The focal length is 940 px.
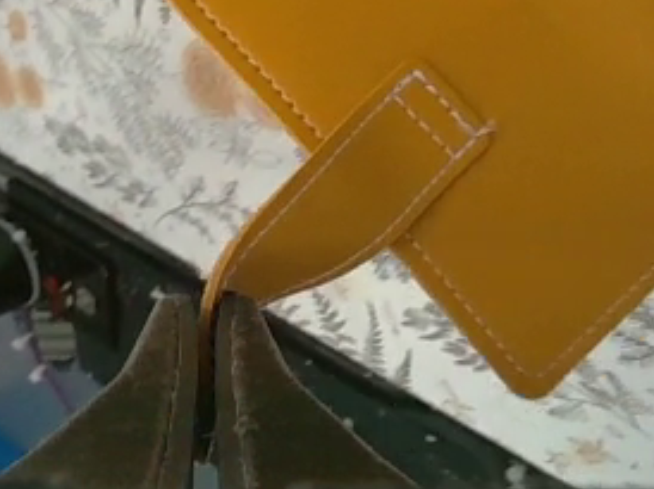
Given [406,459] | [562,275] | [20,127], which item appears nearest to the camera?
[562,275]

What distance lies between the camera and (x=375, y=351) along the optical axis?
0.44 metres

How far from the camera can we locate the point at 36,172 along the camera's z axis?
606 mm

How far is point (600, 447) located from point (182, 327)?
0.28 metres

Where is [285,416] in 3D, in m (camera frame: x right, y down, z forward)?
(-0.004, 0.017, 0.096)

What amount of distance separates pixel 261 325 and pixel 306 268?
0.79 inches

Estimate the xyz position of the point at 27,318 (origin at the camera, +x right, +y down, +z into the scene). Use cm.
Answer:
(-22.7, 5.6, 69.4)

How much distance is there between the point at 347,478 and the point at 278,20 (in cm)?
11.3

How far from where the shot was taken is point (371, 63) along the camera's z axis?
175mm

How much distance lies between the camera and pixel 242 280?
0.14 meters

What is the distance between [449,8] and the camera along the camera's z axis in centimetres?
17.8

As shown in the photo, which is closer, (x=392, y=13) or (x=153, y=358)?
(x=153, y=358)

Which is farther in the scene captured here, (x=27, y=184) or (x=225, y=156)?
(x=27, y=184)

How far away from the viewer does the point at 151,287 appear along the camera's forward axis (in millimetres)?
557

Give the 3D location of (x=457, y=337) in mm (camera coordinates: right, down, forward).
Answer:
(53, 38, 403)

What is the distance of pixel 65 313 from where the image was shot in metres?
0.64

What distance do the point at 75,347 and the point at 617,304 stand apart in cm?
53.7

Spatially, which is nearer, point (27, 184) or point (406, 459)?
point (406, 459)

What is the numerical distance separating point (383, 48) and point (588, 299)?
0.06 meters

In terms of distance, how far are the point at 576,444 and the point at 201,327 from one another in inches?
11.23

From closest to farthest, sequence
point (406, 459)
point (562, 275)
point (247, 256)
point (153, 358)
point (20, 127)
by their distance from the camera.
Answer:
point (153, 358) → point (247, 256) → point (562, 275) → point (406, 459) → point (20, 127)

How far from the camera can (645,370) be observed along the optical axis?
0.35 metres

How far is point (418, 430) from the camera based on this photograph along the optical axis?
1.453ft
